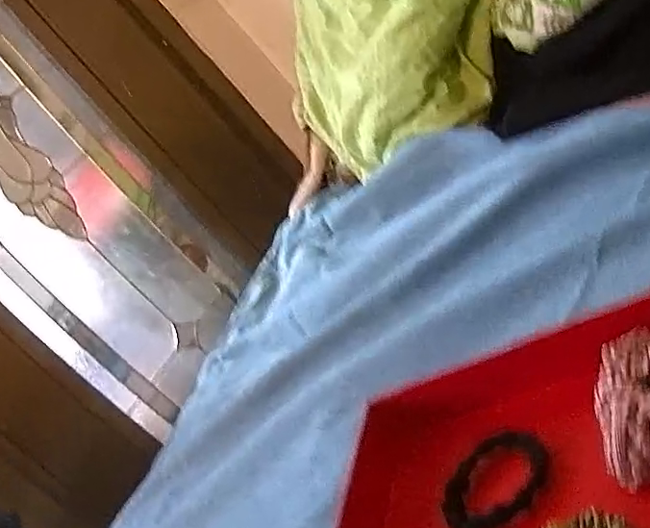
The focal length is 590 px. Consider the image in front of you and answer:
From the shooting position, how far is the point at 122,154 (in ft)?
3.38

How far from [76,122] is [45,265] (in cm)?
25.8

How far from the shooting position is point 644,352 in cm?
22.4

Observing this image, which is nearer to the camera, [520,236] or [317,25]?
[520,236]

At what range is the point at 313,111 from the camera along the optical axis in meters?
0.74

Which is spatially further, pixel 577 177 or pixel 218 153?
pixel 218 153

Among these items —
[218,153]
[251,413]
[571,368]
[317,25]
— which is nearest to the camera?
[571,368]

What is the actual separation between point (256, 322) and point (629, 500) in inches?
20.55

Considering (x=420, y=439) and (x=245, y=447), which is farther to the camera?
(x=245, y=447)

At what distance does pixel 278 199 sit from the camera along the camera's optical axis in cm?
117.8

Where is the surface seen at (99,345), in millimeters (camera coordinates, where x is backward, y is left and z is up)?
(-959, 390, -118)

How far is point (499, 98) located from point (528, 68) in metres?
0.05

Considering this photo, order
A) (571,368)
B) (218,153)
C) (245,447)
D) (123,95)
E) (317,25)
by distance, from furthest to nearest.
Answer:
(218,153)
(123,95)
(317,25)
(245,447)
(571,368)

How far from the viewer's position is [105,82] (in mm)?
1025

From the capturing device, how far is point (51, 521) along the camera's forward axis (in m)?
0.83

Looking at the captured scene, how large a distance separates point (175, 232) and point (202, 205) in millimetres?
73

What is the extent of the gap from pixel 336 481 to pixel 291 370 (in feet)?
0.48

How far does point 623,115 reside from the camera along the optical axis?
441mm

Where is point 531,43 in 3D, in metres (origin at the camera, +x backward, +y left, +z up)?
(-0.531, -0.185, 0.225)

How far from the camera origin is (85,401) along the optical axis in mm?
904

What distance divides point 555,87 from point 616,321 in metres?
0.35

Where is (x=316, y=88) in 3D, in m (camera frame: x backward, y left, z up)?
(-0.717, 0.018, 0.218)

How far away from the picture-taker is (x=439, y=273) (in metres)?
0.45
